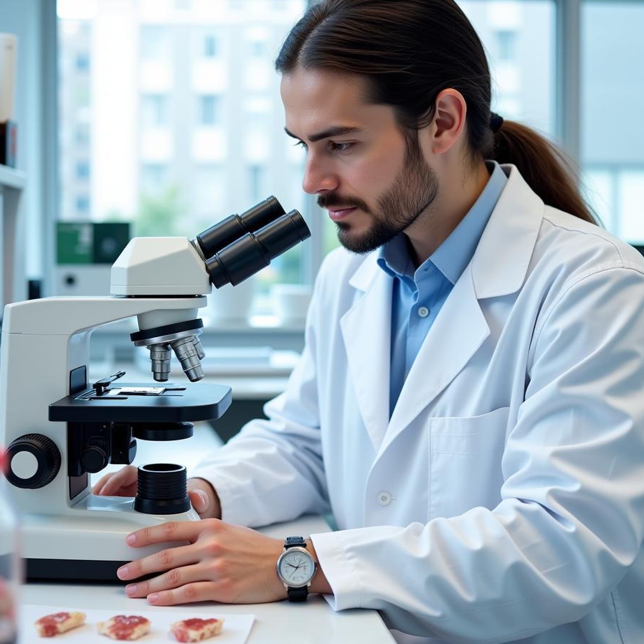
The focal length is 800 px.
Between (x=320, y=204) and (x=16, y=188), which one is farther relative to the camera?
(x=16, y=188)

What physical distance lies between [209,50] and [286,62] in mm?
2234

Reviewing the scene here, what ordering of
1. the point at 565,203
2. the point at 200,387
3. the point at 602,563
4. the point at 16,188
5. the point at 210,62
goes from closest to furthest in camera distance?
the point at 602,563
the point at 200,387
the point at 565,203
the point at 16,188
the point at 210,62

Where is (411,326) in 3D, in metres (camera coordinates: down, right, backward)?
(0.01, 0.15, -1.32)

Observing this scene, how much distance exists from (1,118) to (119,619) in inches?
54.6

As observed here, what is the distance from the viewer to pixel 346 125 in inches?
45.4

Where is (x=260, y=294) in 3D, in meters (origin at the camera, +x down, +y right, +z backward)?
(-0.12, -0.26, -3.40)

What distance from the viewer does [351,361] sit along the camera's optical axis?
4.31ft

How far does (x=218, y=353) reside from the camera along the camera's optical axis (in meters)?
2.65

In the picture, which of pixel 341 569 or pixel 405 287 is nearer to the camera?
pixel 341 569

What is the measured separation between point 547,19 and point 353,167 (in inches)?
105

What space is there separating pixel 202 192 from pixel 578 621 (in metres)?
2.57

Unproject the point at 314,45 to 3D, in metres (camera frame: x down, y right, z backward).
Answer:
(-0.40, -0.01, -1.18)

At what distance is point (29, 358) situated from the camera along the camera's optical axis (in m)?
0.96

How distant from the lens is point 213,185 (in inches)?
129

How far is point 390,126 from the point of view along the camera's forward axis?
1.18 meters

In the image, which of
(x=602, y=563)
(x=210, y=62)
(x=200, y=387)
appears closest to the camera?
(x=602, y=563)

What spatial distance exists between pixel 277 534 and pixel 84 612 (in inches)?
14.7

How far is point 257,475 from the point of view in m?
1.23

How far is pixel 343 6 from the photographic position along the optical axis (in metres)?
1.20

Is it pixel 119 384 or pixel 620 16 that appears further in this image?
pixel 620 16

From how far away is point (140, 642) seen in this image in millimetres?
782

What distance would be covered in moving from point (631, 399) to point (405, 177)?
1.55 feet
